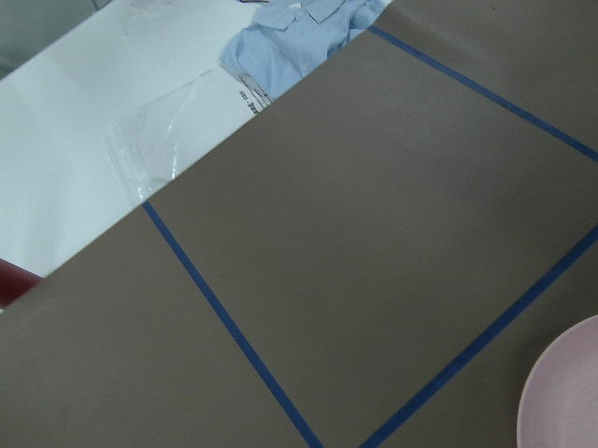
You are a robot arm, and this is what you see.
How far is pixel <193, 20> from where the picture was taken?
87.4 centimetres
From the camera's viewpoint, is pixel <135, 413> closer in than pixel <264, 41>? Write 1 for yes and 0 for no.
1
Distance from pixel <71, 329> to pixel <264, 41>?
56.2 centimetres
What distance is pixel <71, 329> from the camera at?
50.7 centimetres
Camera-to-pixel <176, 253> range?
52.0 centimetres
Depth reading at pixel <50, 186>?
75.4 centimetres
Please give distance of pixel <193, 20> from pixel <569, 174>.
74.5 centimetres
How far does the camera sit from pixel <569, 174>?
44.7 centimetres
